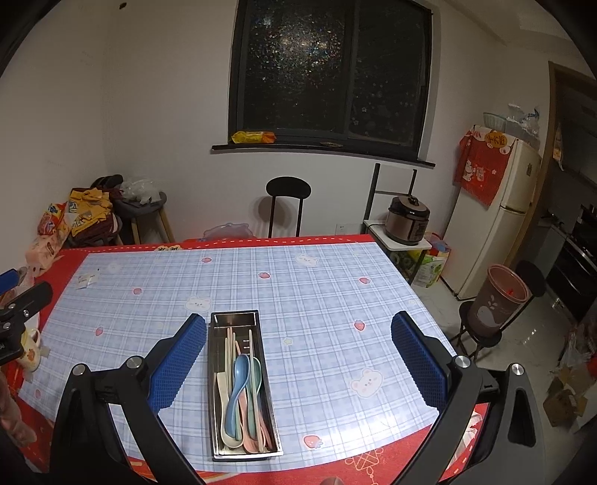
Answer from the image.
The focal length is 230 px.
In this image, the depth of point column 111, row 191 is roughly 35.4 inches.
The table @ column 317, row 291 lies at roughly 22.3 inches from the camera.
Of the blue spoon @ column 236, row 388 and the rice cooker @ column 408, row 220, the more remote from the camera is the rice cooker.
